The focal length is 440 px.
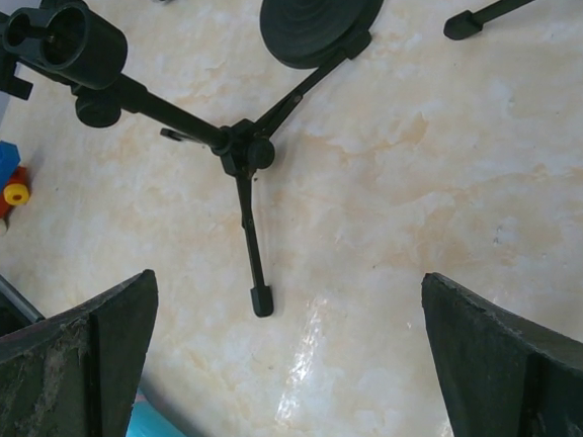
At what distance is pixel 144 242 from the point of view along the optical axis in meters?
0.419

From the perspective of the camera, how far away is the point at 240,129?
0.312m

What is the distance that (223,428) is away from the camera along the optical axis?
1.051 feet

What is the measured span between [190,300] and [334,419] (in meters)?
0.157

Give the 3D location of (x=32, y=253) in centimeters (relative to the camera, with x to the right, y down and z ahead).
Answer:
(-31.9, 4.3, 54.3)

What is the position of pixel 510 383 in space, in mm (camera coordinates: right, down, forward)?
(44, 33, 86)

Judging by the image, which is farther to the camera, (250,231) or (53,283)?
(53,283)

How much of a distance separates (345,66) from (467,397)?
268 millimetres

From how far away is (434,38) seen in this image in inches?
11.29

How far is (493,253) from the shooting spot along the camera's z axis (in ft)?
0.783

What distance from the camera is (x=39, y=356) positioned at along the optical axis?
0.082m

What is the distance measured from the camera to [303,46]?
33.4cm

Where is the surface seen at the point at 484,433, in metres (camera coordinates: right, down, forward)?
(0.044, 0.049, 0.098)

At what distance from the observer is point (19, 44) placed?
186 millimetres

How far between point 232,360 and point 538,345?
275 millimetres

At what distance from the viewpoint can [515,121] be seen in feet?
0.807

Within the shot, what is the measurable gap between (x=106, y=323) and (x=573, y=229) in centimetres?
22.0

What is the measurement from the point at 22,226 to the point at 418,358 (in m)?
0.536

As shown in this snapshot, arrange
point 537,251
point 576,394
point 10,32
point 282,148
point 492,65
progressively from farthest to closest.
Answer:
1. point 282,148
2. point 492,65
3. point 537,251
4. point 10,32
5. point 576,394

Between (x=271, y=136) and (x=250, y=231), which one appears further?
(x=271, y=136)

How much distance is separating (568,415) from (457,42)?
262mm

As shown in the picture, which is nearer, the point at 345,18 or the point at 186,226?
the point at 345,18

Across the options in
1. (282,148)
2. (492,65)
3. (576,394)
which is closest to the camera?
(576,394)
